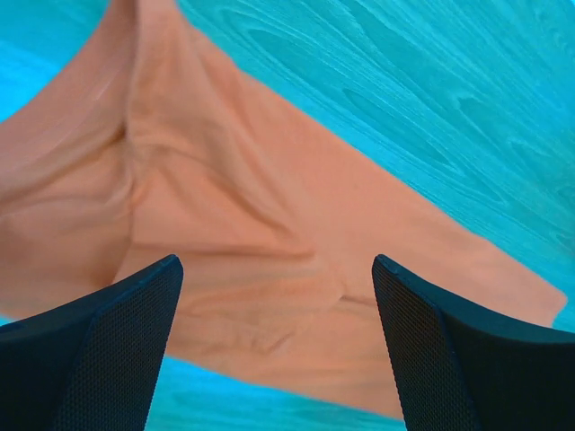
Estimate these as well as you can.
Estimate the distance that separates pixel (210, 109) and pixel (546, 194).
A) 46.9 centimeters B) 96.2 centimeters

A) 46.9 centimeters

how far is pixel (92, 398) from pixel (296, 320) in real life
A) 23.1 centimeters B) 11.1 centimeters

A) 23.1 centimeters

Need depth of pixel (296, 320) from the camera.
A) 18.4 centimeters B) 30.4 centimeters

B) 30.4 centimeters

